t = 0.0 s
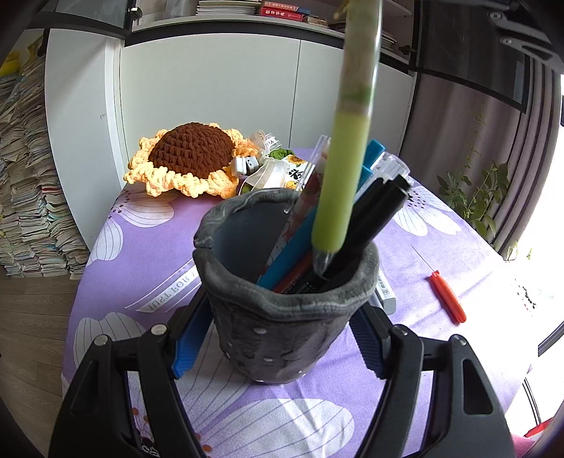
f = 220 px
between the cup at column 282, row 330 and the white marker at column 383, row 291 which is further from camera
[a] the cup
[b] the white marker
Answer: b
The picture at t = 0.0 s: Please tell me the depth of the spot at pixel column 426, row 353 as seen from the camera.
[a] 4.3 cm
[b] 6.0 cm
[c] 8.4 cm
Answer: b
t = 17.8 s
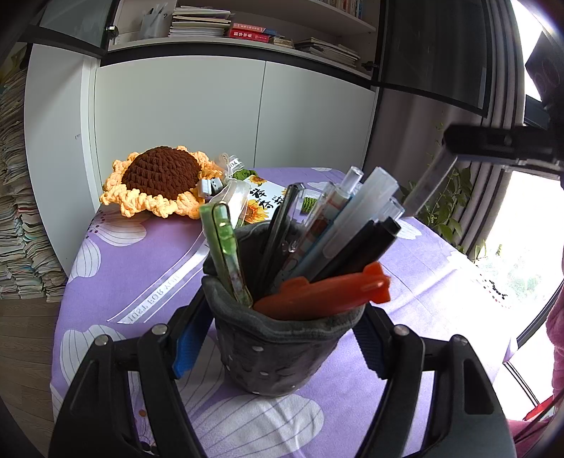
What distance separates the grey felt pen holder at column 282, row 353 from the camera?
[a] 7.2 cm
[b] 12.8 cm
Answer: a
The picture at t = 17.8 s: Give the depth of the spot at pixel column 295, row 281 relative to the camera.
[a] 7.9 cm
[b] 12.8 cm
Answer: a
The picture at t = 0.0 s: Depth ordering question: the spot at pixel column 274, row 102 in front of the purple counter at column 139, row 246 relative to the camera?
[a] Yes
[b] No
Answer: b
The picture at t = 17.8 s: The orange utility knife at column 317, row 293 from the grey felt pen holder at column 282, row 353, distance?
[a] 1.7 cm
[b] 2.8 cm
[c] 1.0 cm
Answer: b
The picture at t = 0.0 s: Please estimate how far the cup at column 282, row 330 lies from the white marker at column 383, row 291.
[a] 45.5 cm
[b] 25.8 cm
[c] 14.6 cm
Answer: c
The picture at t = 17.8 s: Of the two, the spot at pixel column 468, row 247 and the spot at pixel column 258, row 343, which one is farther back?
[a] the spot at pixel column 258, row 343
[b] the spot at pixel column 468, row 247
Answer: b
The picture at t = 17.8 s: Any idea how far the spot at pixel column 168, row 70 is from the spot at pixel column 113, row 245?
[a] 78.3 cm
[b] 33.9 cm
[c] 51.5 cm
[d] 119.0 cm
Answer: c
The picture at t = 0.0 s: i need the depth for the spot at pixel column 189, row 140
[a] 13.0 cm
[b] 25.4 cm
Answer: b
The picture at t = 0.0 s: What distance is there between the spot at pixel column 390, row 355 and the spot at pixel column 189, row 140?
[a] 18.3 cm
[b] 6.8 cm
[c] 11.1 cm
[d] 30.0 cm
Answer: d
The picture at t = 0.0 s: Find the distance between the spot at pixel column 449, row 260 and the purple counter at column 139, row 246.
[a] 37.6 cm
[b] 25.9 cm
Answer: a
